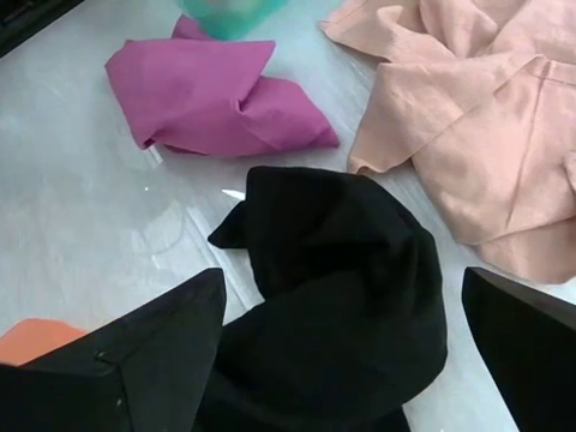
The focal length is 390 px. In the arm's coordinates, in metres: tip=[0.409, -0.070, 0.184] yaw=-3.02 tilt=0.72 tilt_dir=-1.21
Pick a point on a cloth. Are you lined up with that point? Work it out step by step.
Cloth: at (339, 288)
Spot straight below the gripper: (372, 320)
Error right in the image ≈ -0.020 m
Error up in the image ≈ 0.020 m
Image right, in the arm's axes = (cos(yaw), sin(yaw)) = (cos(-3.02), sin(-3.02)) = (-0.993, -0.121)
Image up, in the arm's axes = (-sin(yaw), cos(yaw)) = (0.121, -0.993)
Move = error right · image right + error up · image up = -0.020 · (-0.993, -0.121) + 0.020 · (0.121, -0.993) = (0.022, -0.017) m
New position = tip + move = (0.409, -0.070) + (0.022, -0.017) = (0.431, -0.087) m
Distance to move = √(0.022² + (-0.017)²) = 0.028 m
Lined up (within 0.02 m)? 0.028 ≥ 0.02, so no
